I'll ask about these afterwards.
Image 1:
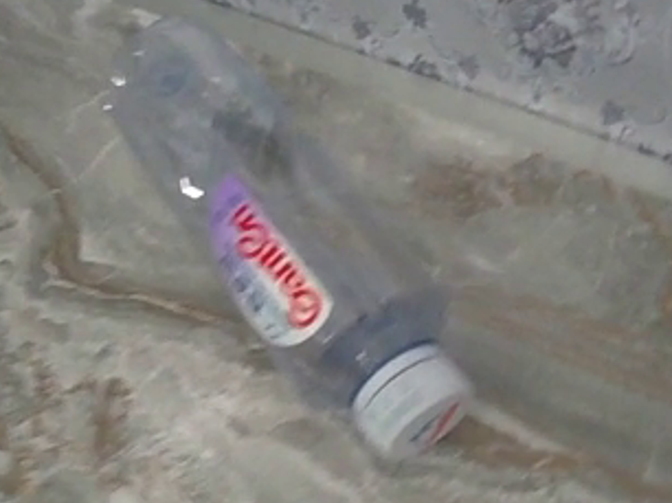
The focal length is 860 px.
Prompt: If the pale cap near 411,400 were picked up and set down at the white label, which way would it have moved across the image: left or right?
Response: left

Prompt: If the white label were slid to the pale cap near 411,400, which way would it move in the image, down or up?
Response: down

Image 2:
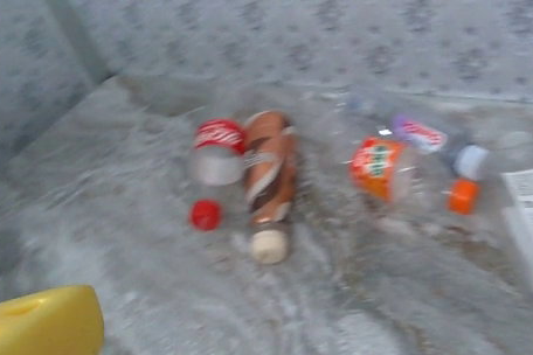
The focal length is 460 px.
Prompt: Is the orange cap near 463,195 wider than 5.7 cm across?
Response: no

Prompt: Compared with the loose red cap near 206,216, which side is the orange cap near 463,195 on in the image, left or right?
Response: right

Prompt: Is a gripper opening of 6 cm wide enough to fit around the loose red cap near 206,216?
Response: yes

